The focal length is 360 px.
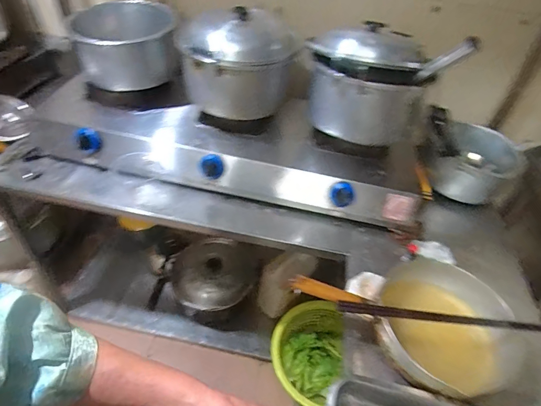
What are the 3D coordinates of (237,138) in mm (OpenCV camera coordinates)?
(-83, -163, 903)

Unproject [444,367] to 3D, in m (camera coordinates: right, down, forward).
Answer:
(0.308, 0.292, 0.629)

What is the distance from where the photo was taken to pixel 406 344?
0.664 m

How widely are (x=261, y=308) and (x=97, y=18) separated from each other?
100.8 cm

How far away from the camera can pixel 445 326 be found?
64.9 centimetres

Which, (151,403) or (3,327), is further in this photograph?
(151,403)

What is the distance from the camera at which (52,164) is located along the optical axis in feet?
2.969

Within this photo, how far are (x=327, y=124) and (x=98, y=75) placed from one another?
0.616 m

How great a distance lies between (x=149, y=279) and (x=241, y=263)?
15.68 inches

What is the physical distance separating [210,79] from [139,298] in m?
0.954

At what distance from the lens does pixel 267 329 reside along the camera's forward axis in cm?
126.6

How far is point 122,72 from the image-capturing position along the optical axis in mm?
936

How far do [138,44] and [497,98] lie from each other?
37.63 inches

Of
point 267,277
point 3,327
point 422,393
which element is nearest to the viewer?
point 3,327

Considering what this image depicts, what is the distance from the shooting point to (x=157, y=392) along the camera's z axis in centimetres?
31.6

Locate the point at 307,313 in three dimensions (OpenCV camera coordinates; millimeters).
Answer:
(132, 389, 1247)

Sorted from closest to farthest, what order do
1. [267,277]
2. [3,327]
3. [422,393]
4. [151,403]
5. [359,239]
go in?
[3,327], [151,403], [422,393], [359,239], [267,277]

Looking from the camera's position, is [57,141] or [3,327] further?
[57,141]

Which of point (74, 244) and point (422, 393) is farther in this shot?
point (74, 244)

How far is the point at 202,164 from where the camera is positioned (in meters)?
0.836

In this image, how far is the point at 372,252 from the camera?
0.815 meters

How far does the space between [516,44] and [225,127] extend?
0.771 metres

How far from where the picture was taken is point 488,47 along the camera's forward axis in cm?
95.8
